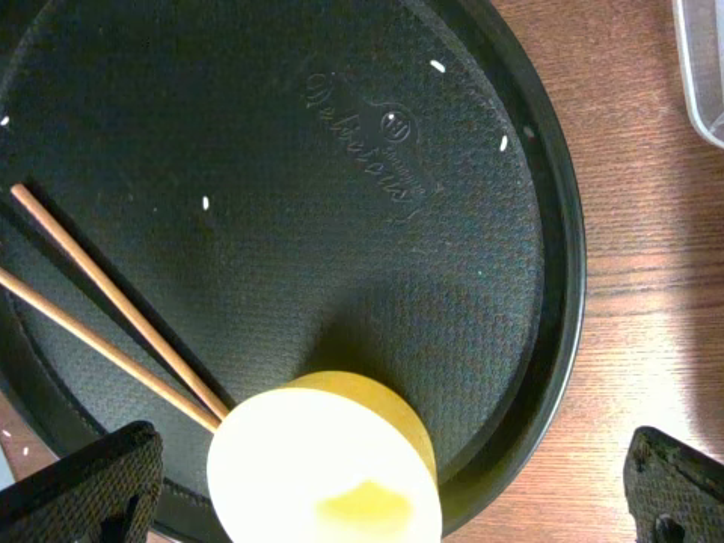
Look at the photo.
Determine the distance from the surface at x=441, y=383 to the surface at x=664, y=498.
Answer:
About 17.5 cm
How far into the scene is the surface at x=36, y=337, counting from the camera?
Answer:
About 33.1 cm
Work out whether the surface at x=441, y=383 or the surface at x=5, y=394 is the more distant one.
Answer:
The surface at x=5, y=394
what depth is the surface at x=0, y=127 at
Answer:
About 29.4 cm
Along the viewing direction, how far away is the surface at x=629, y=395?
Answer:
About 22.8 cm
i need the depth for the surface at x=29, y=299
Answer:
About 31.0 cm
